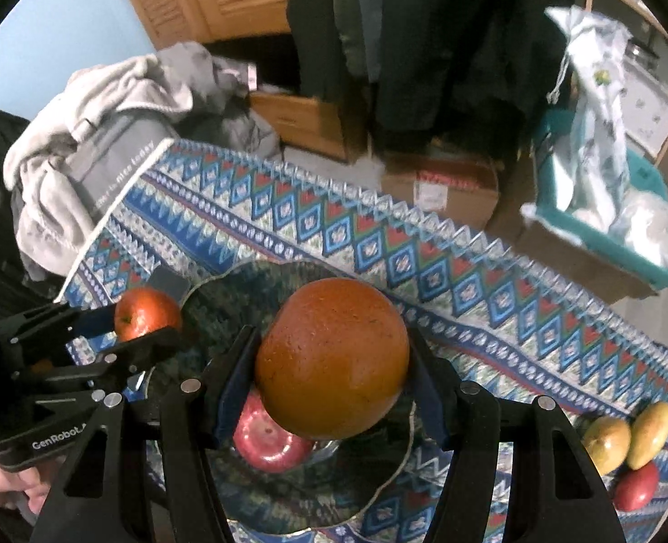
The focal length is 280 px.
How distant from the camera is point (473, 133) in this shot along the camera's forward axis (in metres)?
0.585

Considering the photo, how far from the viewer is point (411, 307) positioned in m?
0.252

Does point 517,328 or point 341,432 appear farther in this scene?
point 517,328

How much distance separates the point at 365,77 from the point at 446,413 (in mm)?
500

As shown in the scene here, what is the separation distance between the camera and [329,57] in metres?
0.386

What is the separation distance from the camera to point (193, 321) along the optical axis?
0.940ft

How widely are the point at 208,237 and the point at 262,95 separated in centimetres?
60.3

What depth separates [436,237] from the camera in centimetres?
26.2

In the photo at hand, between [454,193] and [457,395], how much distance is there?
0.558 m

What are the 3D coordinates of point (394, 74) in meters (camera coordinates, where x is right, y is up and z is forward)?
(0.089, 0.281, 0.322)

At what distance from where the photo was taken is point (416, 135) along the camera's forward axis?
2.074 feet

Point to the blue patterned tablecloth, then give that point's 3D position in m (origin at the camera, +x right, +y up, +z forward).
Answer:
(432, 250), at (0.096, 0.020, 0.262)

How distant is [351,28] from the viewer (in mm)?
315

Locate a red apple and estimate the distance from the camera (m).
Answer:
[269,440], 0.174 m

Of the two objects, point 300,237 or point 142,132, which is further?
point 142,132

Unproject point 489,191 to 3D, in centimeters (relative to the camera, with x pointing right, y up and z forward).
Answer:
(33.5, 16.8, 51.8)

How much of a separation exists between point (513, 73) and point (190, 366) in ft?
1.963

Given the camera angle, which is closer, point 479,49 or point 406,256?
point 406,256

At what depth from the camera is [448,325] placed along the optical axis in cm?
23.1
